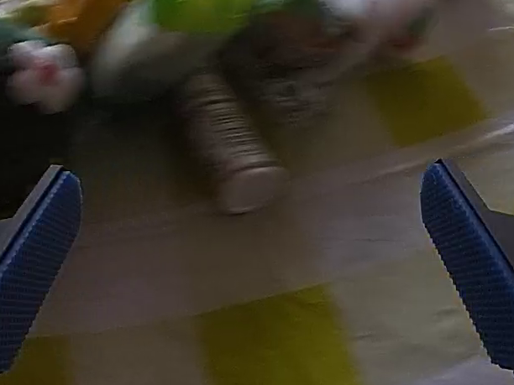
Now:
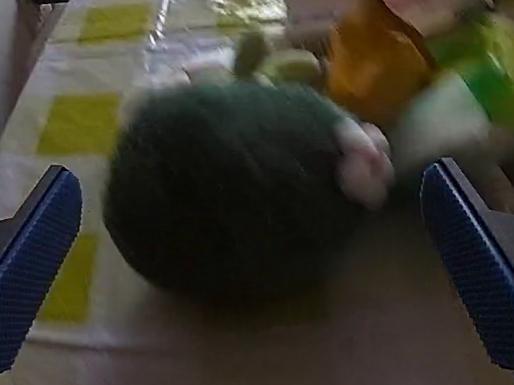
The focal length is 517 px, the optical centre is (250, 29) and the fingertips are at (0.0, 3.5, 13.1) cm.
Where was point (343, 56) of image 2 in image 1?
out of view
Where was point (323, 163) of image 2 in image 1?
[1, 76]
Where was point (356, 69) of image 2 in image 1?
[75, 3]
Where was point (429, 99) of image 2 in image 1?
[125, 19]
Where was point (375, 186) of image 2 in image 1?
[44, 91]
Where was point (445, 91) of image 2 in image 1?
[138, 10]
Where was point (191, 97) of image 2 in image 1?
out of view
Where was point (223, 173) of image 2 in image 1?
out of view
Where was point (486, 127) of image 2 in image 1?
[159, 36]
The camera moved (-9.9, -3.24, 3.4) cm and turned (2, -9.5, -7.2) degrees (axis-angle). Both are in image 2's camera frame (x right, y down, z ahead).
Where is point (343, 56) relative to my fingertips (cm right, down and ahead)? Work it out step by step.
In image 1: out of view, so can't triangulate
Depth by eye ~ 25.1 cm
Right of the camera = (x - centre x) * depth / focal length = (343 - 250) * 25.1 / 517 = 4.5 cm
Down from the camera = (y - centre y) * depth / focal length = (56 - 29) * 25.1 / 517 = 1.3 cm
Offset = (right, down, depth) - fingertips = (4.5, 1.3, 25.1) - (0.0, 3.5, 13.1) = (4.5, -2.2, 12.0) cm
If I closed now, would that point be between the fingertips? no
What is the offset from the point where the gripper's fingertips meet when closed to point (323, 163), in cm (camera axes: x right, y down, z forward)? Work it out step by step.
In image 1: (1, 76)
Lens distortion: too large to triangulate
Depth by eye ~ 17.8 cm
Right of the camera ~ 2.6 cm
Down from the camera ~ 4.8 cm
Offset = (right, down, depth) - fingertips = (2.6, 4.8, 17.8) - (0.0, 3.5, 13.1) = (2.6, 1.3, 4.7) cm
If I closed now, would that point be between the fingertips? no
